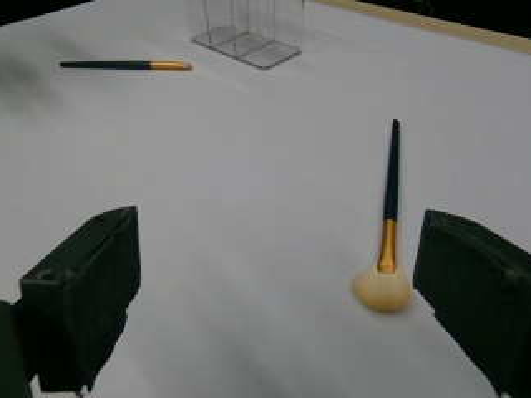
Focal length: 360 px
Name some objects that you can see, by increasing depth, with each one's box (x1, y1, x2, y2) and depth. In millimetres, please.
fan makeup brush: [352, 119, 412, 312]; 177 mm
clear plastic organizer: [192, 0, 305, 70]; 359 mm

